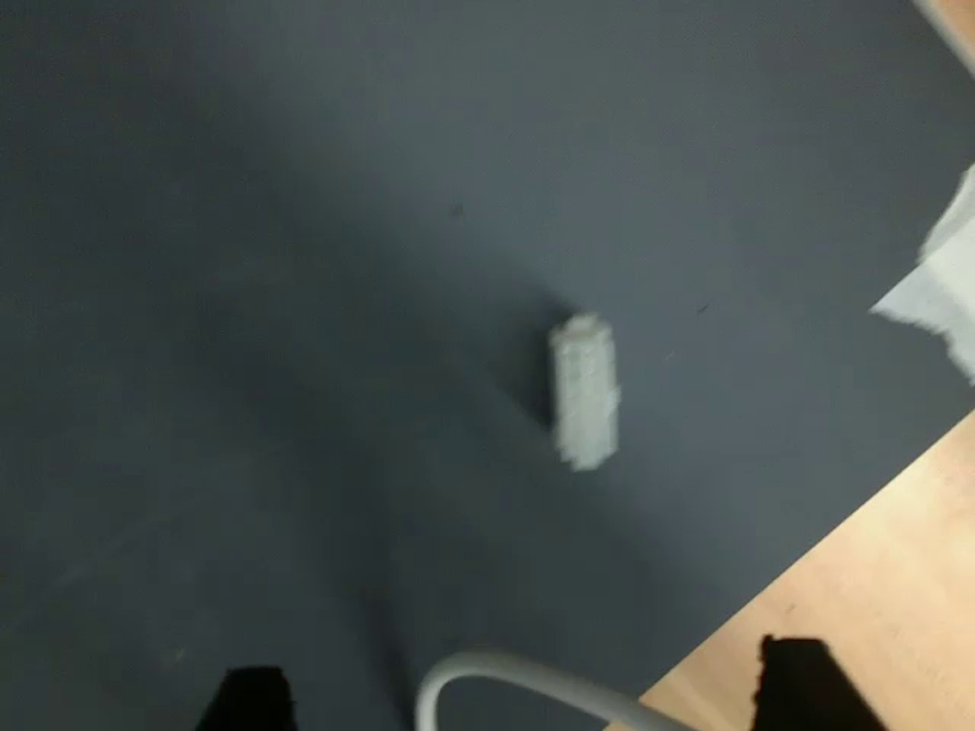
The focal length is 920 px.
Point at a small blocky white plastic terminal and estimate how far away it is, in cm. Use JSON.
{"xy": [584, 351], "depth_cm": 18.6}
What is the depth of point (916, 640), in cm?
22.2
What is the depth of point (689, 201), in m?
0.202
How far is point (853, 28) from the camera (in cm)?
19.6
